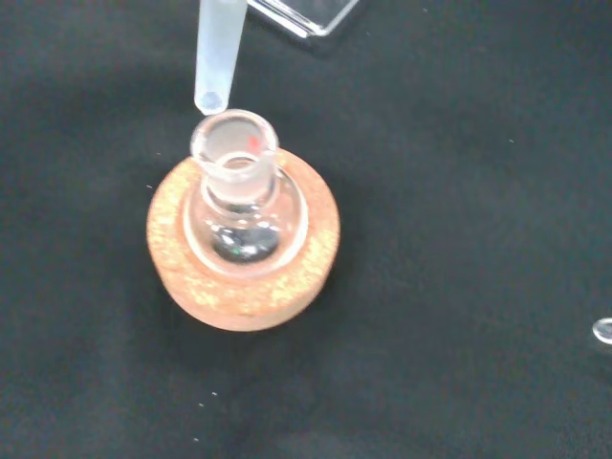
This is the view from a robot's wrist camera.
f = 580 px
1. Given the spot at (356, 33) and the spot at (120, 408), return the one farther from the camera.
The spot at (356, 33).
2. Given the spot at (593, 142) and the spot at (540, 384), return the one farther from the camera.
The spot at (593, 142).
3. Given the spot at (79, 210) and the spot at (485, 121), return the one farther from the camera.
The spot at (485, 121).
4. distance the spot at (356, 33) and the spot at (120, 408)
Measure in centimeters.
22.6 cm.
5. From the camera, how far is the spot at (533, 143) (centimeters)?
30.9 cm.
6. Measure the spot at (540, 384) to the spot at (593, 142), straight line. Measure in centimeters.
13.5 cm.
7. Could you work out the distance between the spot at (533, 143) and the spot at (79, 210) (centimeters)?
22.9 cm.
